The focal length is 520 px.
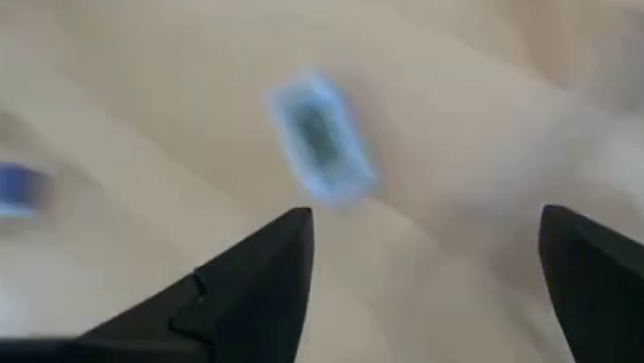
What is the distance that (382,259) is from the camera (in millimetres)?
270

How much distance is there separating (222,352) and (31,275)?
0.387 meters

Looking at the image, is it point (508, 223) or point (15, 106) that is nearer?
point (508, 223)

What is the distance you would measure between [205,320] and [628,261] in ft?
0.199

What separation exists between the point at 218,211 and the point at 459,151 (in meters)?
0.150

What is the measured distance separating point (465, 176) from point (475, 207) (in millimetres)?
16

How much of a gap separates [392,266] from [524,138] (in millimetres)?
92

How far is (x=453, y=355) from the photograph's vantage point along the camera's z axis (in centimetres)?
24.9

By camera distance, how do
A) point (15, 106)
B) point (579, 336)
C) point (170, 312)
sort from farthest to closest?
point (15, 106), point (579, 336), point (170, 312)

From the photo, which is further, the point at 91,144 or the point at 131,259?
the point at 91,144

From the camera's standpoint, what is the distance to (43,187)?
40.0 cm

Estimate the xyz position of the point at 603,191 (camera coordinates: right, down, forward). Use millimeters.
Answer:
(126, 5, 220)

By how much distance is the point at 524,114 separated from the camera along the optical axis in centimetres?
23.9

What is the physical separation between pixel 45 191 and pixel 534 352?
1.130 feet

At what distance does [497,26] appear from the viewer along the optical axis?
0.248 m

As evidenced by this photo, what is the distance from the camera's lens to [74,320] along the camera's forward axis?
1.225 ft

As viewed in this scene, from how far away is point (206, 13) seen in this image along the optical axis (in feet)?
1.113

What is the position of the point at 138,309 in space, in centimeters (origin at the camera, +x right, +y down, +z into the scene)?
(-2.3, 1.6, 6.9)

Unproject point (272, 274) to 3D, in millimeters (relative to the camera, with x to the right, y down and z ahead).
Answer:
(-7, 14, 80)

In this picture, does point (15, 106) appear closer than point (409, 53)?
No

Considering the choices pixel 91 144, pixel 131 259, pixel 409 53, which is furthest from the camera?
pixel 91 144

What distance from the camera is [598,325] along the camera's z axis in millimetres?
81

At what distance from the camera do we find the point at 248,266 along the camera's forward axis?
8.0 centimetres
